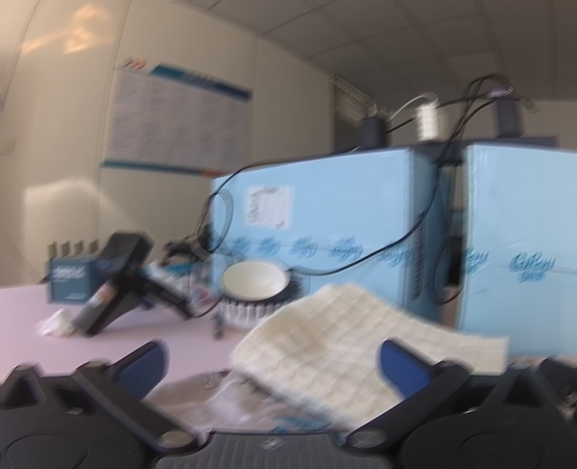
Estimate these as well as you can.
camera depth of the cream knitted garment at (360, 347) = 290 mm
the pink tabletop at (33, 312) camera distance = 459 mm
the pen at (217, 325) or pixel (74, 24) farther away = pixel (74, 24)
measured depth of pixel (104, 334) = 418 mm
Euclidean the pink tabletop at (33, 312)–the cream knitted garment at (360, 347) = 573 mm
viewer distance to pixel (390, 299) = 407 mm
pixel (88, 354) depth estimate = 337 mm
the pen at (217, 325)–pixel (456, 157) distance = 439 mm
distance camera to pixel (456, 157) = 407 mm
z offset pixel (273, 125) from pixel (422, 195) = 2348 mm
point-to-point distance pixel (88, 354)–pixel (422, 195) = 480 mm
